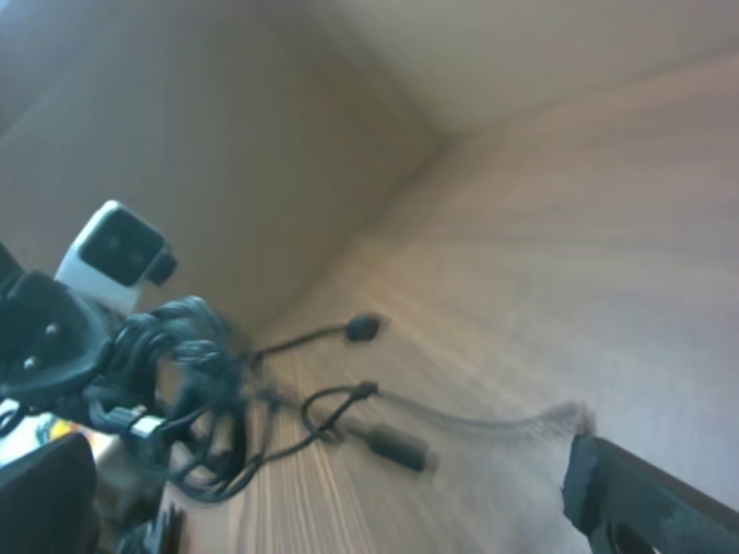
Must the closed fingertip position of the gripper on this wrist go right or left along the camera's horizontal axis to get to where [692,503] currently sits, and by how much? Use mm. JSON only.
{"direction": "right", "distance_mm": 49}

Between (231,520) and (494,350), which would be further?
(231,520)

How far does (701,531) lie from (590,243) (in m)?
0.380

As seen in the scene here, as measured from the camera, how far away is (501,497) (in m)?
0.297

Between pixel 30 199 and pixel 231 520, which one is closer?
pixel 231 520

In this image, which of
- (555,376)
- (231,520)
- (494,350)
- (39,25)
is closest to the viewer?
(555,376)

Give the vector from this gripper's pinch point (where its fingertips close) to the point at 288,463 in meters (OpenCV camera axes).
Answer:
(-0.078, 0.158, 0.416)

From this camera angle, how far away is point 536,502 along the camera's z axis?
0.917 ft

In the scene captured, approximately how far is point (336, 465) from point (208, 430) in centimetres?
24.2

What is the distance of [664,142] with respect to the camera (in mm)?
445

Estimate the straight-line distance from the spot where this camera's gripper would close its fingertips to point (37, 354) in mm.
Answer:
233

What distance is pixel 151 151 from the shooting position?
0.917 metres

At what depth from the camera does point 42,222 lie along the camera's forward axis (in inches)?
35.38

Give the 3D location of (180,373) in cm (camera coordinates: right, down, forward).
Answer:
(-9.0, 4.6, 23.2)

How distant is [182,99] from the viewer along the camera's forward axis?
0.914 metres

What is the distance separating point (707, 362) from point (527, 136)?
0.492 meters

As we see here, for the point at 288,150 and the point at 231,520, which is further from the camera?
the point at 288,150

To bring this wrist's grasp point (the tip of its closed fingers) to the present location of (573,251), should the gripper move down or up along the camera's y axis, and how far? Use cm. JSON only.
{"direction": "up", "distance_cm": 5.6}

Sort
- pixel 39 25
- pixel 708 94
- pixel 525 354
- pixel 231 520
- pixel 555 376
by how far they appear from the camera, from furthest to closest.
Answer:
pixel 39 25 > pixel 231 520 > pixel 708 94 > pixel 525 354 > pixel 555 376

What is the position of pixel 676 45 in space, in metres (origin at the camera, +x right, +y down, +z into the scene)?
(0.304, -0.230, 0.511)

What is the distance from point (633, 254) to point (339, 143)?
71.9 centimetres

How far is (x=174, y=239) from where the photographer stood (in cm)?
95.1

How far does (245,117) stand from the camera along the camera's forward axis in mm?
945

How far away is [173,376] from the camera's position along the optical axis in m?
0.233

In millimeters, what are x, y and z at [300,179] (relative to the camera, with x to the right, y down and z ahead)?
(-138, -195, 989)

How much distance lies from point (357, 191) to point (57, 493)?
966 millimetres

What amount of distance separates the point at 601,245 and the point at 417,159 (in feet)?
2.206
